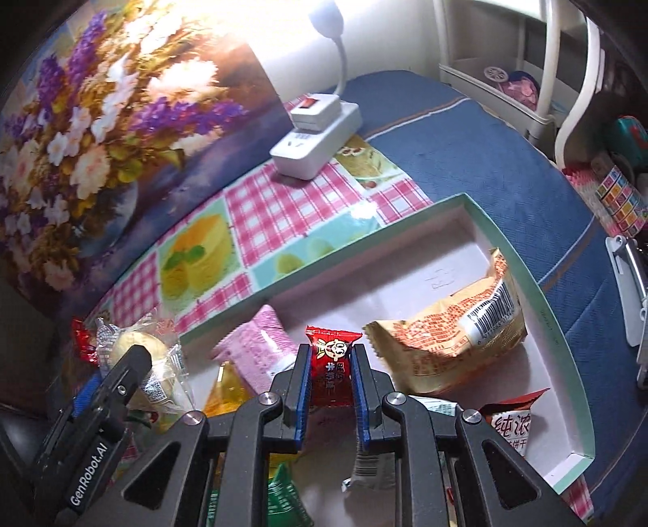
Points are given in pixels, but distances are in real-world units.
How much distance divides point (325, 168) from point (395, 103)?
153 millimetres

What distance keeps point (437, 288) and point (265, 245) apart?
152 mm

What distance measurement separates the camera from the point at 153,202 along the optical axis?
0.813 ft

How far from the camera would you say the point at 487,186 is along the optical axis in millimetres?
184

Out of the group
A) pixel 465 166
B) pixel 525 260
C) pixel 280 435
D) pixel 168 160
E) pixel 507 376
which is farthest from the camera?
pixel 168 160

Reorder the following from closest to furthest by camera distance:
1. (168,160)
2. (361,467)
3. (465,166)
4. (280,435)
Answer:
(280,435)
(361,467)
(465,166)
(168,160)

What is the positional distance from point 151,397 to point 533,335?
0.859ft

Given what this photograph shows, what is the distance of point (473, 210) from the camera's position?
0.155m

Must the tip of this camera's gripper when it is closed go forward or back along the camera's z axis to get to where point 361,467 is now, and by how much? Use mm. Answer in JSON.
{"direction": "back", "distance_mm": 23}

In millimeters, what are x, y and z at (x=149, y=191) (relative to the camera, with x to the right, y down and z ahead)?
(-223, -118, 236)

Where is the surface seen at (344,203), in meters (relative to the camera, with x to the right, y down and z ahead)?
(0.014, -0.073, 0.215)

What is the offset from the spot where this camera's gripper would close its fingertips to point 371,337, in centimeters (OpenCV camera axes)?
(2.3, -0.8, 0.2)

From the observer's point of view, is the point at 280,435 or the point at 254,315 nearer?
the point at 280,435

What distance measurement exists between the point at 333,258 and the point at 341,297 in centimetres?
3.1

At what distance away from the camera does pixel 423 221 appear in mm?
167

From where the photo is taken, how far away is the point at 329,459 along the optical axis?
5.61 inches

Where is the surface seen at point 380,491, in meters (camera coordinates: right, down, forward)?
(0.036, 0.142, 0.125)

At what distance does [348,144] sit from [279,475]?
30.7 centimetres

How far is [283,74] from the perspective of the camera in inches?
10.82

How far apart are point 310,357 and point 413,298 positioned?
0.094 meters

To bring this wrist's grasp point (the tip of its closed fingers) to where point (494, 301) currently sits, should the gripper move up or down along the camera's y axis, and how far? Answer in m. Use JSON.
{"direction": "up", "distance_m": 0.028}

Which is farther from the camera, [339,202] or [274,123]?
[274,123]

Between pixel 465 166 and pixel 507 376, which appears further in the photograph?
pixel 465 166

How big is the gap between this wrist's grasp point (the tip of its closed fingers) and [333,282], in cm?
7.0

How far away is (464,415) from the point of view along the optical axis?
64 mm

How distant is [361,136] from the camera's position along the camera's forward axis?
0.247 metres

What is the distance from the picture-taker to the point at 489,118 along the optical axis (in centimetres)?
21.2
